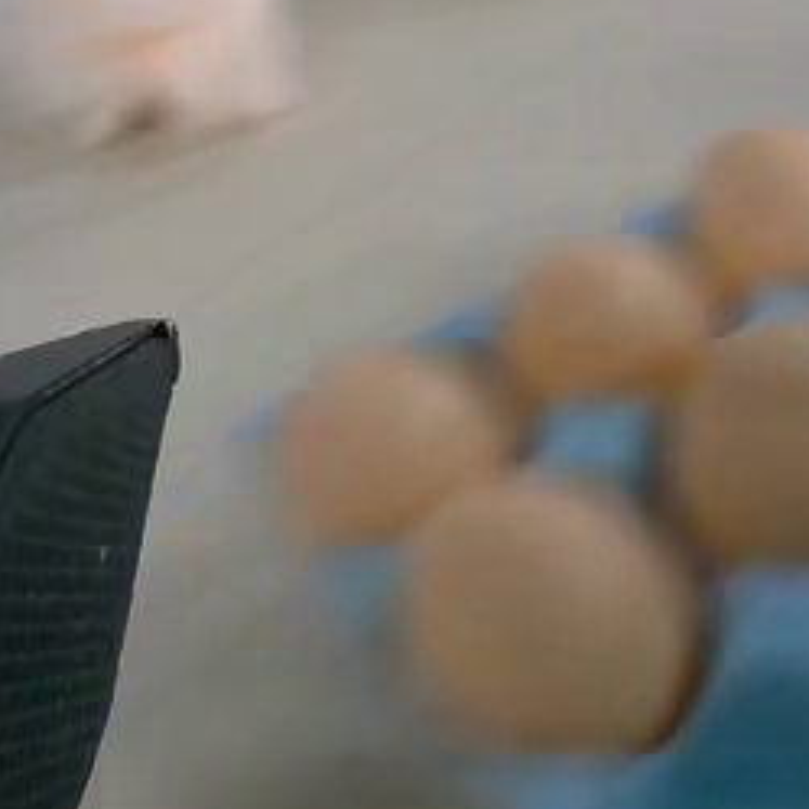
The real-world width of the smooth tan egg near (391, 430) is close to 3.7 centimeters.
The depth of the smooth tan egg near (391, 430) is 20.0 centimeters.
